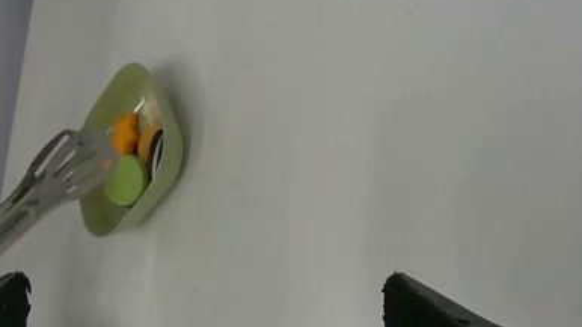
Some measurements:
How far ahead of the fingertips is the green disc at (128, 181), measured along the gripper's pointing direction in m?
approx. 0.263 m

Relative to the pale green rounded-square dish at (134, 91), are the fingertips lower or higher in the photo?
lower

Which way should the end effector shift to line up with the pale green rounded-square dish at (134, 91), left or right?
left

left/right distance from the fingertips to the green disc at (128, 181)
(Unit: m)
left 0.072 m

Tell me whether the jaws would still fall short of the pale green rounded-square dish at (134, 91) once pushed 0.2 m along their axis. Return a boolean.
true

